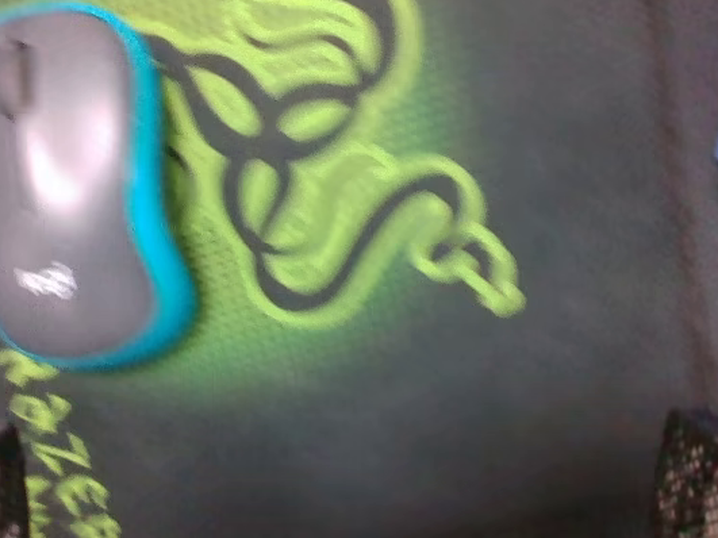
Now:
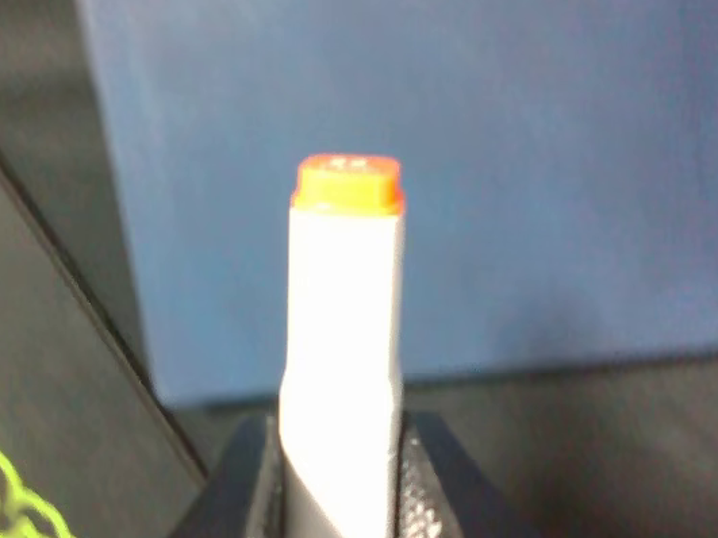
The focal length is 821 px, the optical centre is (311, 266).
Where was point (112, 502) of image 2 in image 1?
[580, 263]
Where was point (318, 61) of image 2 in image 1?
out of view
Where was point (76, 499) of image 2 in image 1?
[539, 250]
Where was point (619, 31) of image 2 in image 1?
out of view
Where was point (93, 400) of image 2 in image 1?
[606, 148]
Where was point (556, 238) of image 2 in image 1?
out of view
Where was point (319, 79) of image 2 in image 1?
out of view
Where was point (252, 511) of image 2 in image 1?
on the gripper
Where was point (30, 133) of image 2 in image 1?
out of view
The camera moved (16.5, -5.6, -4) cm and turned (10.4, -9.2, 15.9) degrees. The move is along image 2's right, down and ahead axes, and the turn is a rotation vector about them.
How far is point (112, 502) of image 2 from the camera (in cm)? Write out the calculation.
Same point in image 1: (580, 263)
Lens distortion: small
Corrected for the turn = (580, 263) rotated by (-10.4, 9.2, -15.9) degrees = (746, 318)
Shift in x = 746 - 112 = 634 px
Pixels from centre = 746 - 311 = 435 px
Depth = (focal length * move right - pixels from centre * move ahead) / shift = (821 * 16.5 - 435 * (-4)) / 634 = (13546.5 - (-1740)) / 634 = 15286.5 / 634 = 24.1 cm
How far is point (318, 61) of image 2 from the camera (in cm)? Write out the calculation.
Same point in image 1: out of view, so can't triangulate
Depth by eye ~ 20.4 cm
